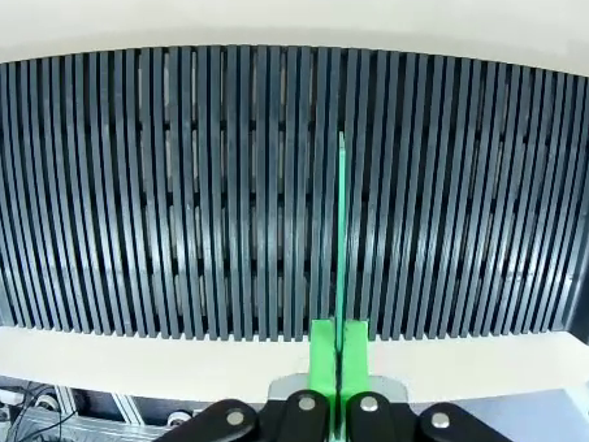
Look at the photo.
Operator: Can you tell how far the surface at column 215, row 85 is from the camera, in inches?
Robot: The camera is separated from the surface at column 215, row 85 by 9.4 in.
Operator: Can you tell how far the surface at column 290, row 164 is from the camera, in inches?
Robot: The camera is separated from the surface at column 290, row 164 by 10.0 in.
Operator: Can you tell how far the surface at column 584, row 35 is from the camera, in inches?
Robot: The camera is separated from the surface at column 584, row 35 by 9.7 in.
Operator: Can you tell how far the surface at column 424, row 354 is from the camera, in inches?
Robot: The camera is separated from the surface at column 424, row 354 by 12.4 in.
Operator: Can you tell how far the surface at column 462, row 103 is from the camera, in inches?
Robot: The camera is separated from the surface at column 462, row 103 by 9.5 in.
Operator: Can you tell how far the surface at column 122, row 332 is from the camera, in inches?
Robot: The camera is separated from the surface at column 122, row 332 by 11.4 in.
